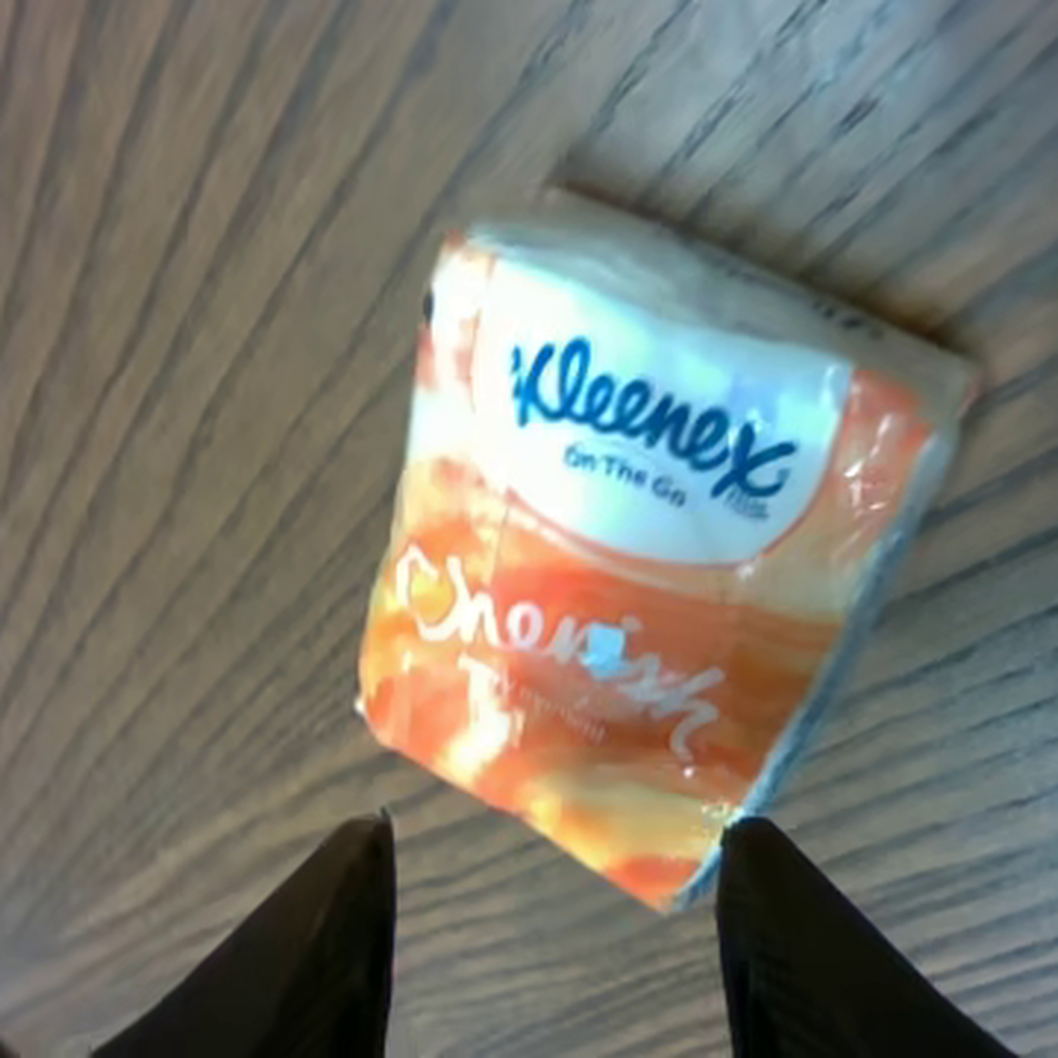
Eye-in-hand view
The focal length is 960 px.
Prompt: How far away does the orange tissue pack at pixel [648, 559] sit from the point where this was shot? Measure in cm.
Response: Approx. 9.8 cm.

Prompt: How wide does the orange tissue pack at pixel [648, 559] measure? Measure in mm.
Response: Approx. 52 mm.

